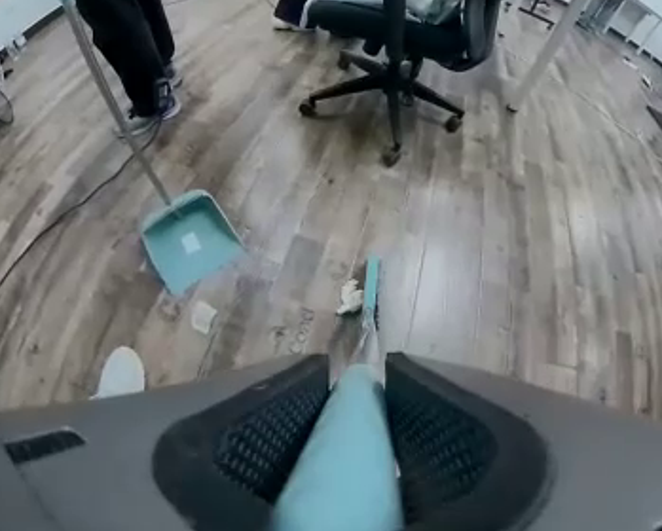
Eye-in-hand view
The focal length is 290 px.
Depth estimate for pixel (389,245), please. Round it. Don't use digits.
Eighty-six centimetres.

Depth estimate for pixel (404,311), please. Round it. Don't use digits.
Seventy-nine centimetres.

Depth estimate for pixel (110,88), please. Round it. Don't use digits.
One hundred eight centimetres.

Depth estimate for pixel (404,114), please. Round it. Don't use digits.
One hundred seven centimetres.

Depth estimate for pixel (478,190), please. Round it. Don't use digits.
Ninety-five centimetres.

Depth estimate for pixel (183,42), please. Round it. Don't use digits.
One hundred twenty-four centimetres.

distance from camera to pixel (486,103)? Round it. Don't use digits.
One hundred fifteen centimetres.

